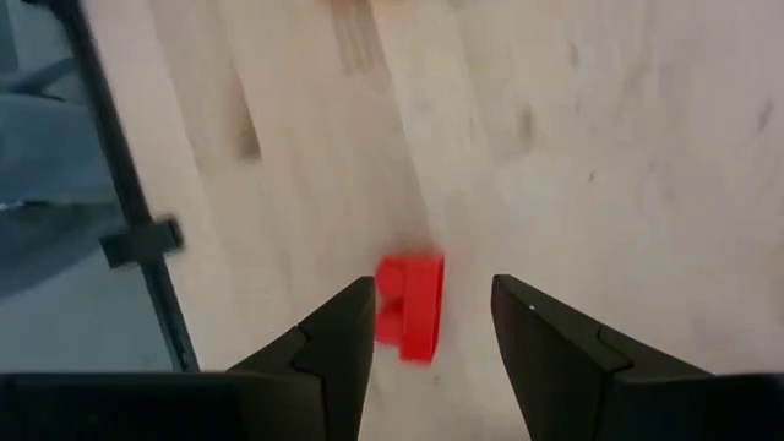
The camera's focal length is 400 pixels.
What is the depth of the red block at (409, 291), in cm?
22.2
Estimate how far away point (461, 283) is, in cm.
24.3
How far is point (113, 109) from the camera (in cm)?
25.3
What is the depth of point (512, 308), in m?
0.088
